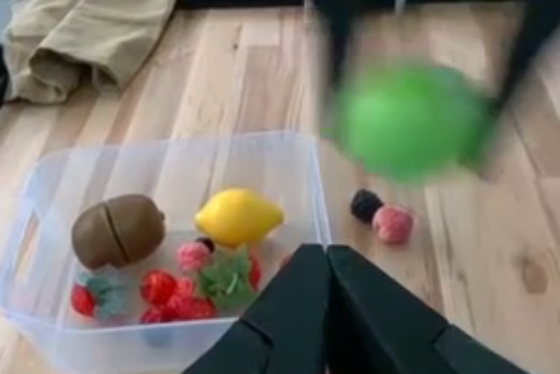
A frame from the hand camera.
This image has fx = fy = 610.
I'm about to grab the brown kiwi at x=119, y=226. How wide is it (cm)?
Around 6.7 centimeters, I'd say.

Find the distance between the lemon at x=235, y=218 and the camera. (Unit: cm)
Maybe 42.7 centimeters.

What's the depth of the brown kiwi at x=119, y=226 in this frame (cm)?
It's roughly 42.8 centimeters from the lens.

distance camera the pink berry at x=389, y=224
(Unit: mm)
456 millimeters, roughly.

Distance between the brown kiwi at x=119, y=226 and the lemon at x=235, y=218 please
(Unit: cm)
Best guess: 8.2 centimeters.

